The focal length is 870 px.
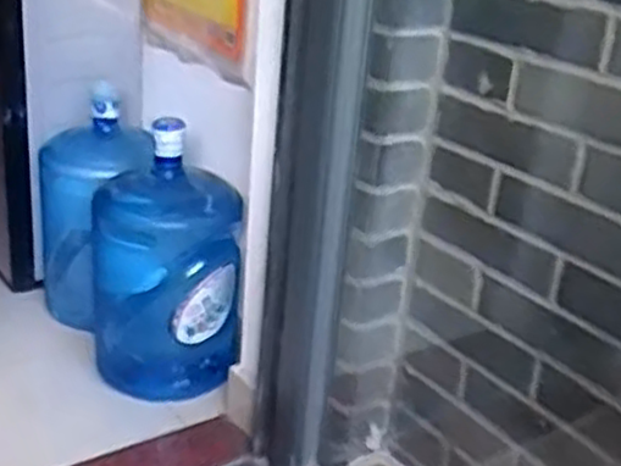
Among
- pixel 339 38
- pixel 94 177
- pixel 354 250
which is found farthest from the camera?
pixel 94 177

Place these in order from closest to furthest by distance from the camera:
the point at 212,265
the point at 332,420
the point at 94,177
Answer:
the point at 332,420, the point at 212,265, the point at 94,177

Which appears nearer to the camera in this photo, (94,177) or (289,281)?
(289,281)

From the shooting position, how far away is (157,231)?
4.868ft

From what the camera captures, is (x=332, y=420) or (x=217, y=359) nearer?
(x=332, y=420)

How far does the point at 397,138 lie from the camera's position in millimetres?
1165

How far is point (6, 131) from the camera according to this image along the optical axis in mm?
1960

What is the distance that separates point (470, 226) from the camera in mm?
1204

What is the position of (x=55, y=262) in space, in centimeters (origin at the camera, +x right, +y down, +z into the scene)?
(-52.0, 6.1, 176.6)

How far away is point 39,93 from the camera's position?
1923mm

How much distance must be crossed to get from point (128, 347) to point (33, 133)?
2.024 ft

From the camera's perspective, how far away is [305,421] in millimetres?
1336

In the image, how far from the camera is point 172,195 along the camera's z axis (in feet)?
4.976

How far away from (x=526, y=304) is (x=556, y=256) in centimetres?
7.8

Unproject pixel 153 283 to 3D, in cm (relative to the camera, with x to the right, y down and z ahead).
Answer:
(-28.2, 9.1, 155.8)

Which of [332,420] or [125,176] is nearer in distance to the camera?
[332,420]

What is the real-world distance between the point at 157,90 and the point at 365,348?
0.854m

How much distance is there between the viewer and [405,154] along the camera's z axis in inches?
46.50

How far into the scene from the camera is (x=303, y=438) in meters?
1.352

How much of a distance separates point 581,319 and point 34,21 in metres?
1.335

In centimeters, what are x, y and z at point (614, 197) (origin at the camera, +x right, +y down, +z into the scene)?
(33.7, -4.0, 98.4)

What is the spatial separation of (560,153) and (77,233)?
3.466 feet

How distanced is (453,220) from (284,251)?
11.12 inches
